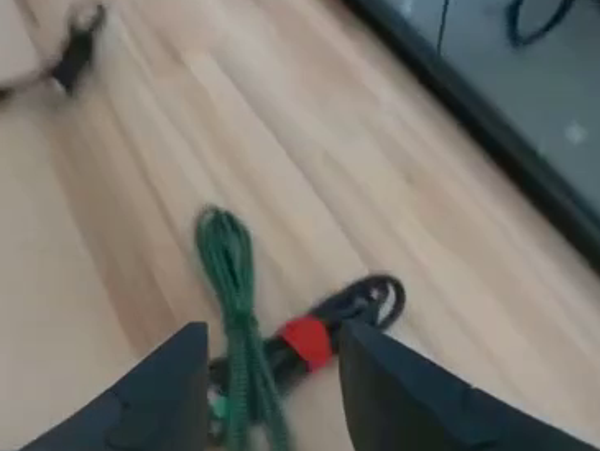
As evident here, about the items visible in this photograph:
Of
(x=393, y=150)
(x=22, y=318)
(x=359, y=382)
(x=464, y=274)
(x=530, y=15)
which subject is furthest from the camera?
(x=530, y=15)

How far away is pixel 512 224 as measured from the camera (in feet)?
1.197

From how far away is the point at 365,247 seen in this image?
331 millimetres

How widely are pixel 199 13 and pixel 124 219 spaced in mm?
207

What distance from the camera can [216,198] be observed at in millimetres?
328

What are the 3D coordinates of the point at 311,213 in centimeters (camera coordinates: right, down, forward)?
(0.6, -0.7, 33.7)

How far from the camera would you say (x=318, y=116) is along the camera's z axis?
387mm

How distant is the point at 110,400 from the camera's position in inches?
2.60

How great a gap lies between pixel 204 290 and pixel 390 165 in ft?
0.522

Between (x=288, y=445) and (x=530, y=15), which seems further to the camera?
(x=530, y=15)

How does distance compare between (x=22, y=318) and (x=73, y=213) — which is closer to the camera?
(x=22, y=318)

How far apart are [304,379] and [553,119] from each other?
1.761m

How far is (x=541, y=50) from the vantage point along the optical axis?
2.006 meters

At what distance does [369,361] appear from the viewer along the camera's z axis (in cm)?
8.9

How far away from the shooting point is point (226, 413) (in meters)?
0.233

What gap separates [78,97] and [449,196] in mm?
259

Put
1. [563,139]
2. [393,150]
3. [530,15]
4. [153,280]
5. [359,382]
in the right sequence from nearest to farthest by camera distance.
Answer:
[359,382] < [153,280] < [393,150] < [563,139] < [530,15]

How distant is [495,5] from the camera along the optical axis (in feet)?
6.972

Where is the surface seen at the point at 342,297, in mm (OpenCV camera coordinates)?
(22, 38, 286)

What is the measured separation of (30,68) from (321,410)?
301 mm

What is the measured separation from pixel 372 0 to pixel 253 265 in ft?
0.875

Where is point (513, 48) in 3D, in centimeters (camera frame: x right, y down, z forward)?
(72.7, -60.7, 198.0)
